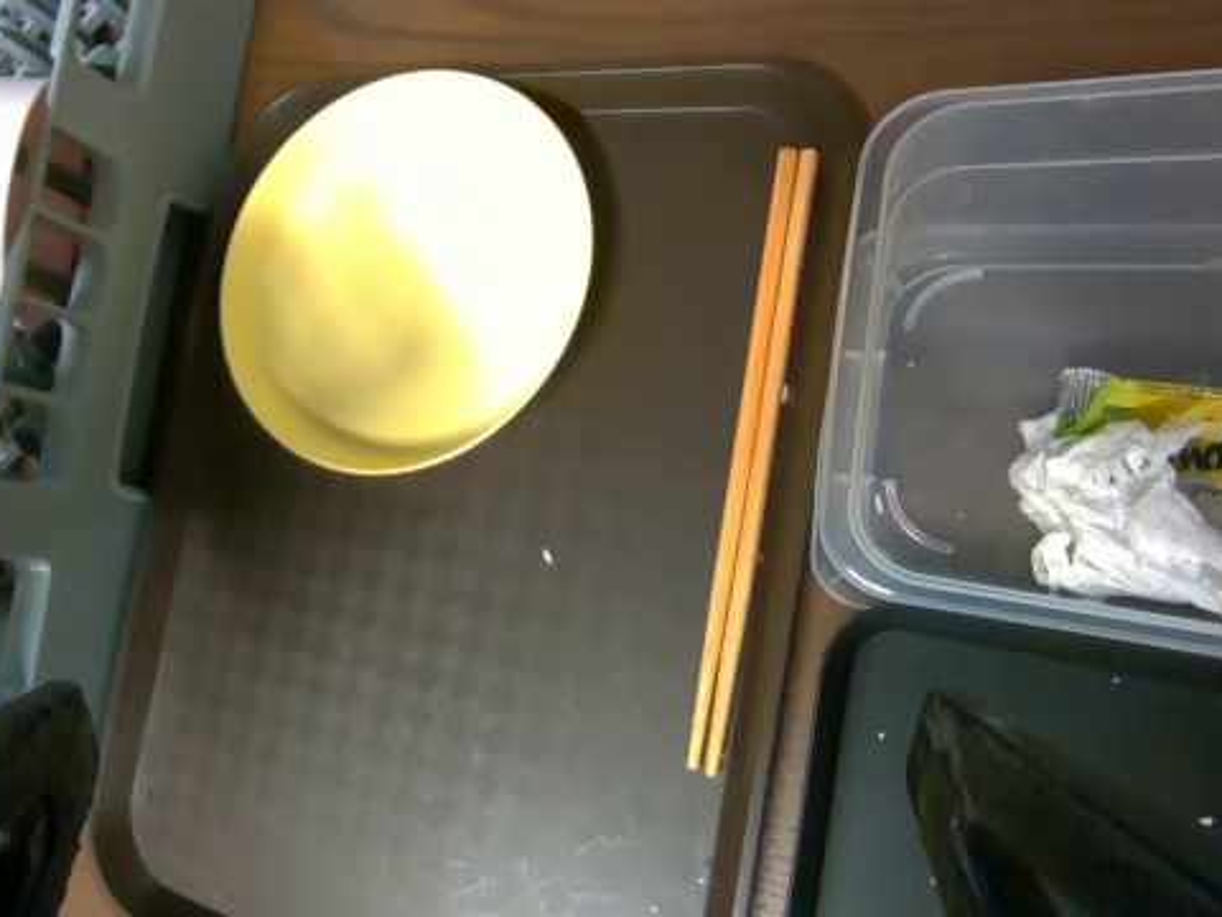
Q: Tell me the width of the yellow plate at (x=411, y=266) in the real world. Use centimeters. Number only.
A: 18.5
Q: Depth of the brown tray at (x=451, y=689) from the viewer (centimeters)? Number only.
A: 34.2
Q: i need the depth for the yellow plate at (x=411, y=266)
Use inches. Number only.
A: 15.0
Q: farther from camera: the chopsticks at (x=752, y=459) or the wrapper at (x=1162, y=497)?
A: chopsticks
